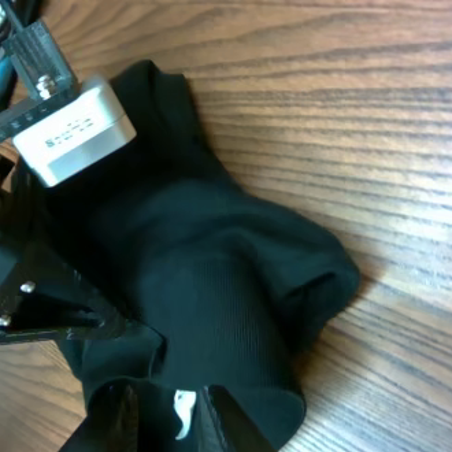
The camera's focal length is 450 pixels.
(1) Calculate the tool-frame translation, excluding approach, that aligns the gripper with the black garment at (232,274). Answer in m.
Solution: Shift 0.032m to the right and 0.035m down.
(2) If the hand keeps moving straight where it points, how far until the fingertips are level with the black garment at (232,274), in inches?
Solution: Still 4.9in.
